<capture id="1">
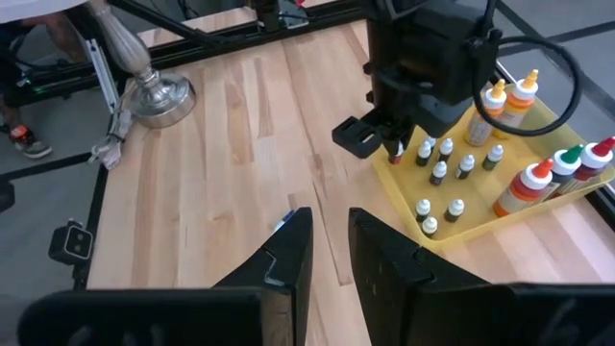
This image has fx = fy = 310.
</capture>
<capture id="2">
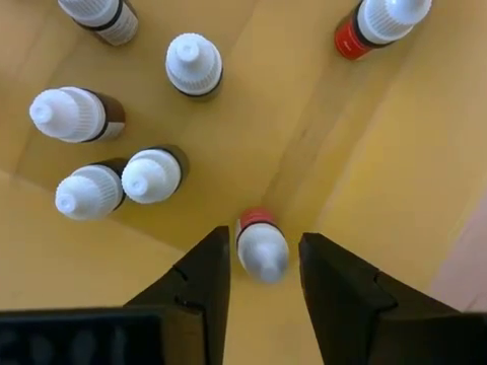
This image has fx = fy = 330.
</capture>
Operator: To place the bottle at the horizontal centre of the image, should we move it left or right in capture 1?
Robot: left
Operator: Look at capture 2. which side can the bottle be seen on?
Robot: left
